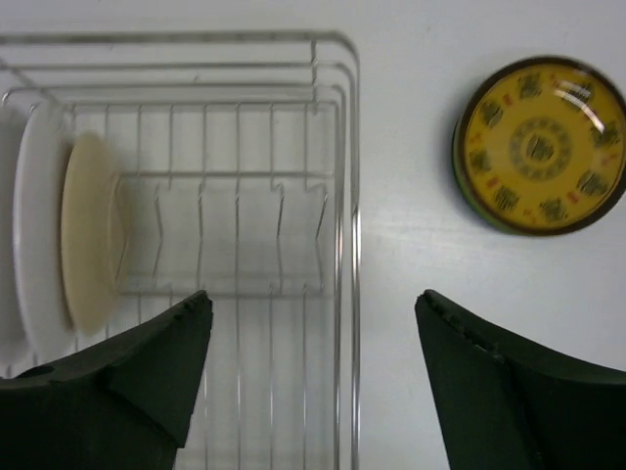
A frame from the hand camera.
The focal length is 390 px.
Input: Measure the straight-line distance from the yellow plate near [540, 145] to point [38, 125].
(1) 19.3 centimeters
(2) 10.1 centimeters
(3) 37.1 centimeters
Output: (3) 37.1 centimeters
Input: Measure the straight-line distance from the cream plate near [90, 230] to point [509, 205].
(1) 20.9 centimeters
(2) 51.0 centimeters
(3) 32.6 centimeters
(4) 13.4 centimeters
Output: (3) 32.6 centimeters
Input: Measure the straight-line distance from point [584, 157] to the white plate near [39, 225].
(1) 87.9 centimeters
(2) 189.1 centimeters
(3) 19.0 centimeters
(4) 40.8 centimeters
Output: (4) 40.8 centimeters
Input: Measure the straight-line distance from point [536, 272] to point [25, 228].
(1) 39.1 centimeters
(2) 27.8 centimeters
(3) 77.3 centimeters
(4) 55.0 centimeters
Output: (1) 39.1 centimeters
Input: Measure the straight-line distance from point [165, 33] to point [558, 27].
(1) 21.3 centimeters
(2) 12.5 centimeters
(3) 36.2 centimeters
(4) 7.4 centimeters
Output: (3) 36.2 centimeters
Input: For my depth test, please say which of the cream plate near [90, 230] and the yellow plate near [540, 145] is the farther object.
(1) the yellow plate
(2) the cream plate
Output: (1) the yellow plate
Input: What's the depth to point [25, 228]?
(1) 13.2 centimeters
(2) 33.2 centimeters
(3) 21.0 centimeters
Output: (3) 21.0 centimeters
